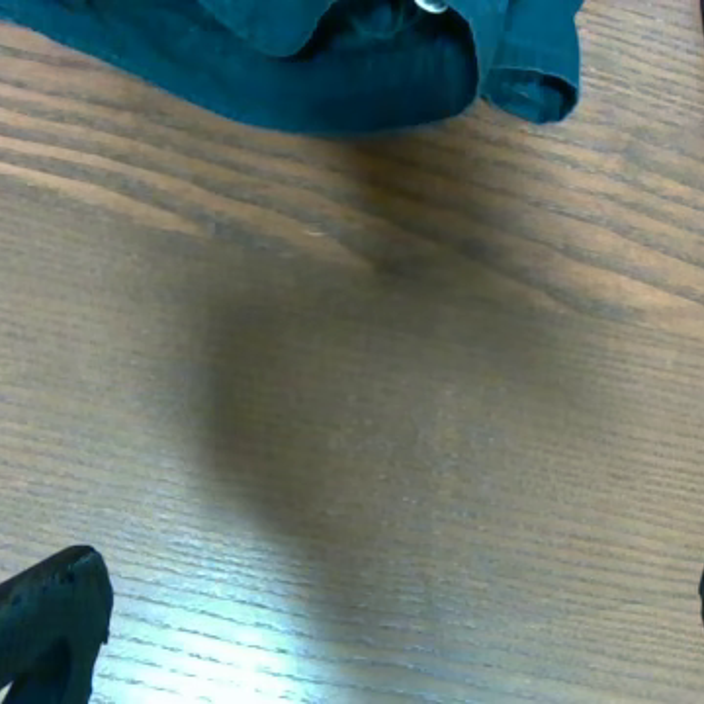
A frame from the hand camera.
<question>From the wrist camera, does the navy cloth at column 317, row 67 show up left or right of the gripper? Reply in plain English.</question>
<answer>In this image, the navy cloth at column 317, row 67 sits on the gripper's left.</answer>
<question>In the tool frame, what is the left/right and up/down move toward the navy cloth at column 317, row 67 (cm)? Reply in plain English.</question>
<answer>To line the gripper up with the navy cloth at column 317, row 67 in its own frame, it should move 3.1 cm to the left and 6.4 cm up.</answer>
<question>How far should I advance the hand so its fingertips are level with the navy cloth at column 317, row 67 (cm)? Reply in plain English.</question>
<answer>The forward distance from the fingertips along the gripper's axis to the navy cloth at column 317, row 67 is 17.3 cm.</answer>
